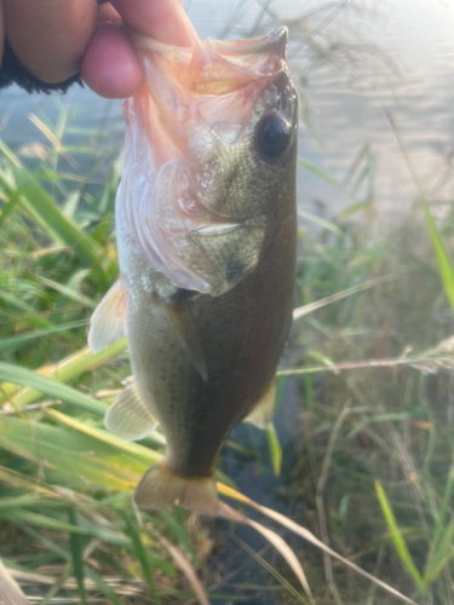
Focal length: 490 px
Q: What gripper opening do I need for the green grass blade at x=398, y=537 in centimeters? Tell me briefly.
A: It measures about 1.0 cm.
Q: camera to the green grass blade at x=398, y=537 distance pls
Answer in centimeters. Tell me briefly.
A: I'd estimate 45.4 cm.
